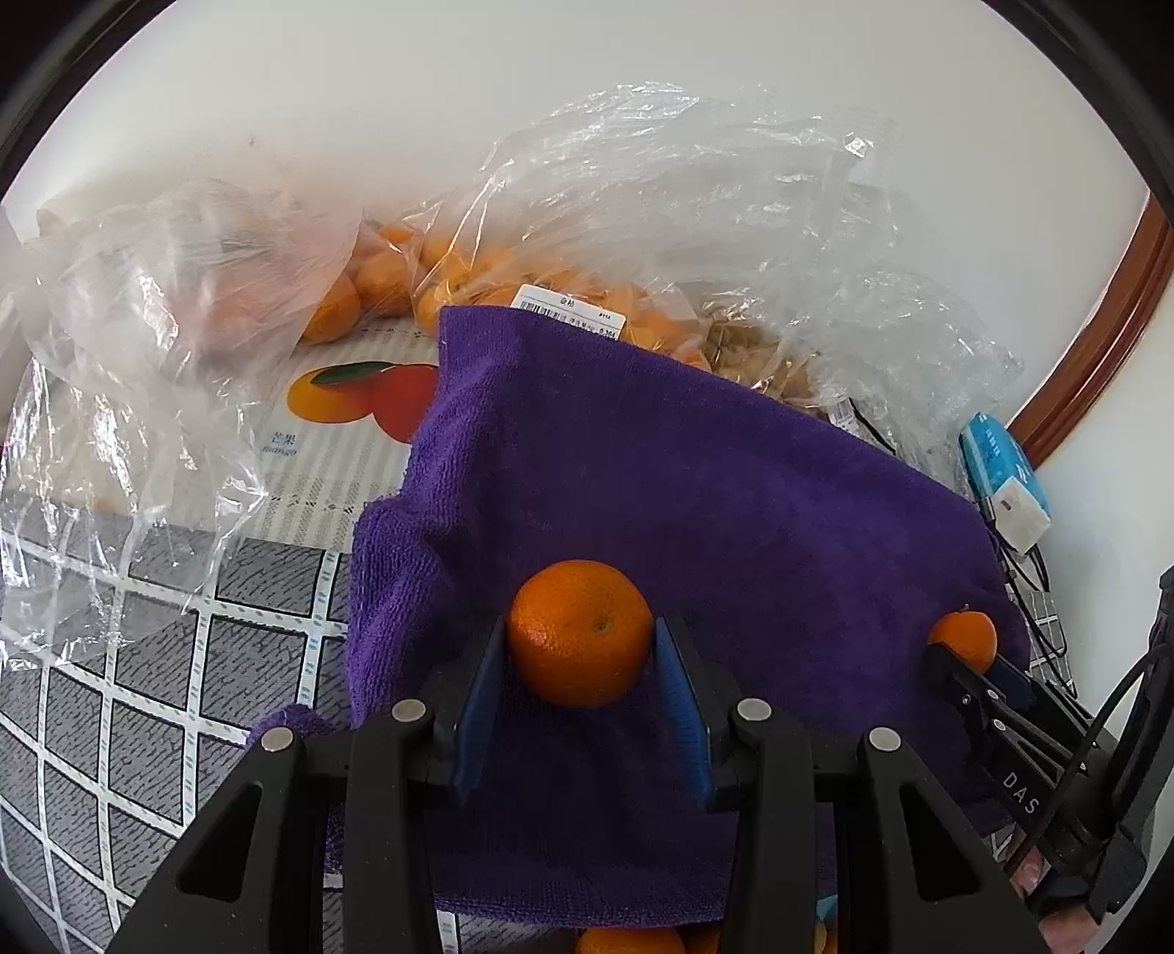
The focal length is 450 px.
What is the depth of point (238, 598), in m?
0.11
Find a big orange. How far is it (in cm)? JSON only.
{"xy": [577, 624], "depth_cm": 10.8}
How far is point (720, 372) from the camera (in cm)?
24.4
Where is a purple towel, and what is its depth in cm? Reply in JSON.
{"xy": [808, 561], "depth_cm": 19.4}
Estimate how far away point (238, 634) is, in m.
0.11
